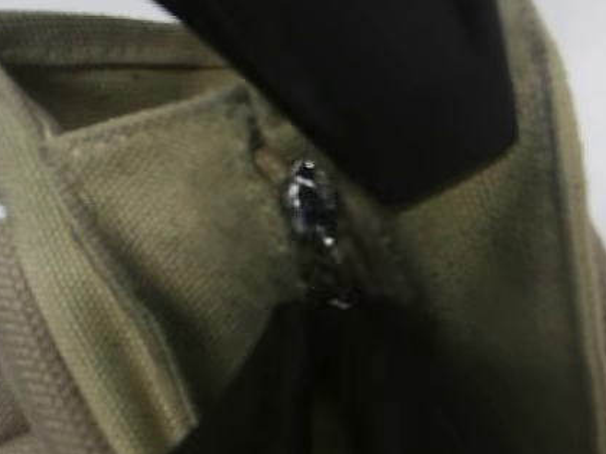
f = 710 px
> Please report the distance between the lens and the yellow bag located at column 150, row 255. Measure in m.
0.115
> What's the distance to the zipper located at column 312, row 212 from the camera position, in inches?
4.7
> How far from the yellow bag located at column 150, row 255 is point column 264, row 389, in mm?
35
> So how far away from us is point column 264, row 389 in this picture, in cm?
9.0
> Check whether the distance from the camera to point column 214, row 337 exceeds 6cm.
yes
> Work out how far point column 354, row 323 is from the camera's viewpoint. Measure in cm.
10.9
